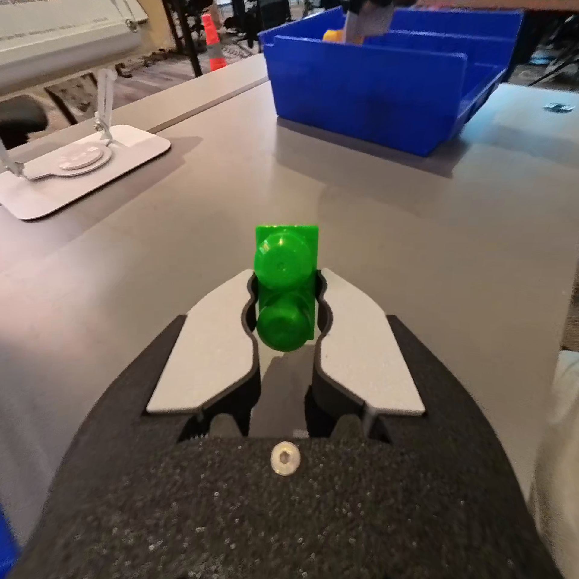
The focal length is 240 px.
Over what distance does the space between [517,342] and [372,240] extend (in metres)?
0.136

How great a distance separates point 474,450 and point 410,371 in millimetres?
22

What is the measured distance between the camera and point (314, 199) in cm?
28.3

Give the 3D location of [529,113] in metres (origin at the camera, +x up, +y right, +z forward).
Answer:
(0.268, 0.365, 0.370)

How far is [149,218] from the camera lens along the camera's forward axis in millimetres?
283

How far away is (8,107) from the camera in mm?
1078

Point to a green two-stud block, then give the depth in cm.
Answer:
(286,282), 10.7 cm

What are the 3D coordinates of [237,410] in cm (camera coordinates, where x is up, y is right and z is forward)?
(-3.6, -1.5, 7.1)

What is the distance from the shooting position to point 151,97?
52.1 centimetres

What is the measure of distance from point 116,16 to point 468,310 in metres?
0.470

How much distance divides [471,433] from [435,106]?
342mm

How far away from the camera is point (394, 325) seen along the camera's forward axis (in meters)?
0.089

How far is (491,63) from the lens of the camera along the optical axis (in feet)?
1.167

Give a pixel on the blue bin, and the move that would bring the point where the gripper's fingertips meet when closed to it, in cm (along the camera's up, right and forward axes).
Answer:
(369, 81), offset (24.2, 9.8, 15.0)

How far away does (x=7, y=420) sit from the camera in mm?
166

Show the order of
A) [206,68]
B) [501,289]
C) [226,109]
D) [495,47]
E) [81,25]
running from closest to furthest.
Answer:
[501,289]
[81,25]
[495,47]
[226,109]
[206,68]

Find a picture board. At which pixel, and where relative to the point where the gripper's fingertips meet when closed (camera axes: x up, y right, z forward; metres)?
(62, 34), offset (0.245, -0.225, 0.099)

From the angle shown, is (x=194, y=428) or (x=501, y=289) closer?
(x=194, y=428)

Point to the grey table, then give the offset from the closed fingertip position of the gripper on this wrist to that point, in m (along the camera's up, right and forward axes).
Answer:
(438, 250), offset (0.027, 0.141, 0.084)

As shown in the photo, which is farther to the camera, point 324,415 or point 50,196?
point 50,196

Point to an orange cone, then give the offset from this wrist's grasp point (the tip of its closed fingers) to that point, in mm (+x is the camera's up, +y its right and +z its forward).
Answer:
(213,43), offset (1379, -429, 1230)

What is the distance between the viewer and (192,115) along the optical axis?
458 millimetres
